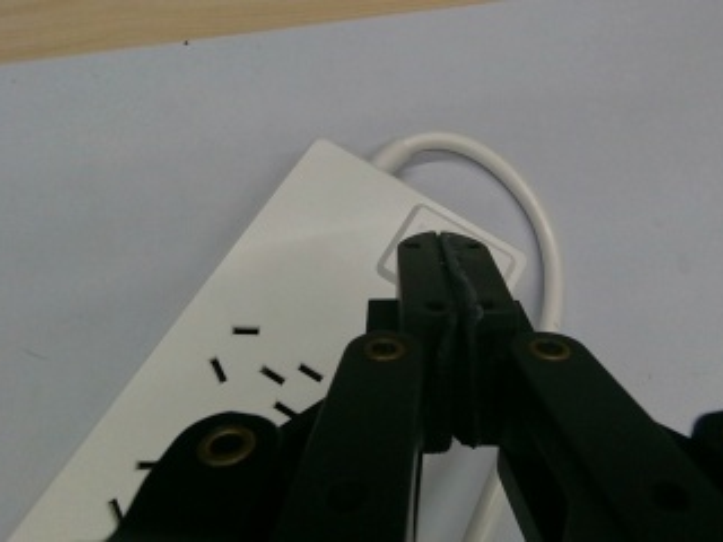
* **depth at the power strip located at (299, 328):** 0.152 m
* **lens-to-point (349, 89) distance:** 0.208 m
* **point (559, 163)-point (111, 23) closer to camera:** Point (559, 163)
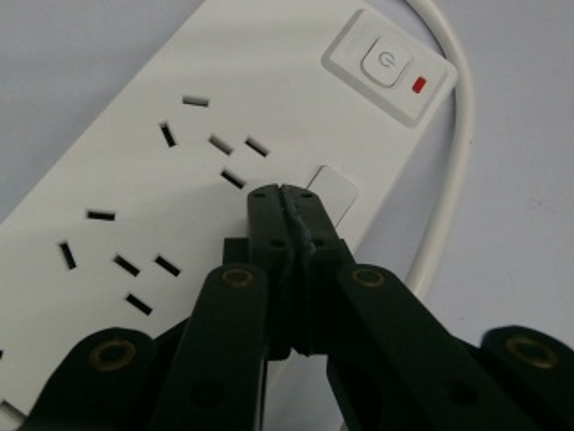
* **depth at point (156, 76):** 0.117 m
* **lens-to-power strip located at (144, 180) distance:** 0.109 m
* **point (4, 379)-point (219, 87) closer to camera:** Point (4, 379)
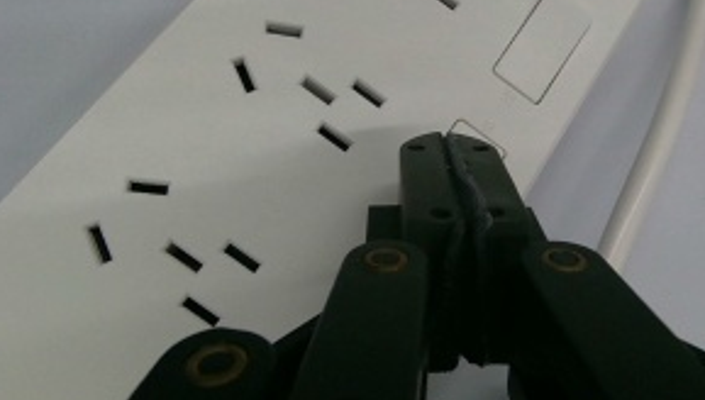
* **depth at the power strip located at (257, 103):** 0.115 m
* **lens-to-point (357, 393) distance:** 0.054 m
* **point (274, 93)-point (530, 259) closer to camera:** Point (530, 259)
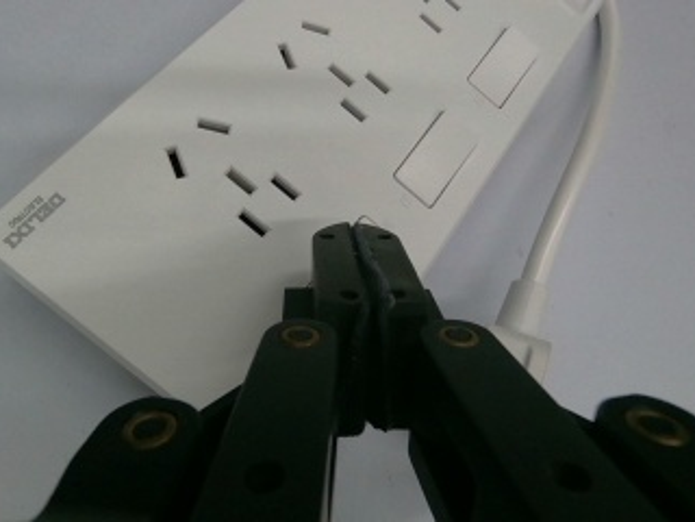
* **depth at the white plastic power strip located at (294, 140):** 0.122 m
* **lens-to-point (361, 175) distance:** 0.126 m
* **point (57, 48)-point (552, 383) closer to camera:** Point (57, 48)
